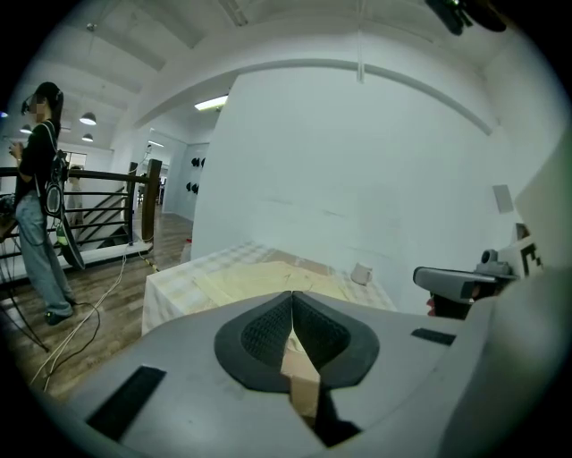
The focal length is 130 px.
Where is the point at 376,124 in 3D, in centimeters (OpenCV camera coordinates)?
(51.2, -59.6, 58.7)

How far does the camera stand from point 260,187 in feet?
2.62

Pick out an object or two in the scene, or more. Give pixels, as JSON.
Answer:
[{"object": "person", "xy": [36, 180]}]

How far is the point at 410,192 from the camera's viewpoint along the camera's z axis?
0.58m

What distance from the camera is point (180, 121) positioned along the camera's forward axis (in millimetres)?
2699

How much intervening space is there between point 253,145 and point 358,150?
647mm

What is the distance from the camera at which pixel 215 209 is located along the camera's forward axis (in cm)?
90.2

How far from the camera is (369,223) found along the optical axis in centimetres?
65.7

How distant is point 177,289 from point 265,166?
75.0 centimetres

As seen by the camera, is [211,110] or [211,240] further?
[211,110]

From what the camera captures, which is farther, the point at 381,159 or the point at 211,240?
the point at 211,240

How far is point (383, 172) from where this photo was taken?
2.005ft

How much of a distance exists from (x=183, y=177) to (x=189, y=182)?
1.299 feet

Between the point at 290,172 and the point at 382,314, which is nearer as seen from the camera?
the point at 382,314

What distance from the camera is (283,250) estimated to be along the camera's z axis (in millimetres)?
791

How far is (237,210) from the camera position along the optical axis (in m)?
0.85

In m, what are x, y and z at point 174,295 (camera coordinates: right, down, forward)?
(-0.286, 0.173, 0.258)

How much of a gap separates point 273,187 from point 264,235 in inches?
11.68
